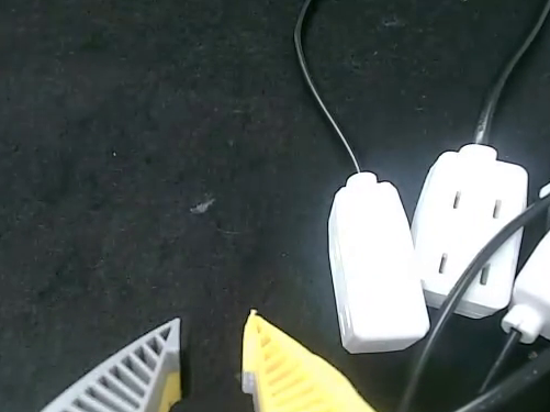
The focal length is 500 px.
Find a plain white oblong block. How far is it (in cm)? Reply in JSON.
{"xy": [382, 311], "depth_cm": 13.5}
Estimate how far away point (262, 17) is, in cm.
19.8
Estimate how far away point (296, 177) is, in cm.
17.7
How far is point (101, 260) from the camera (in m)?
0.175
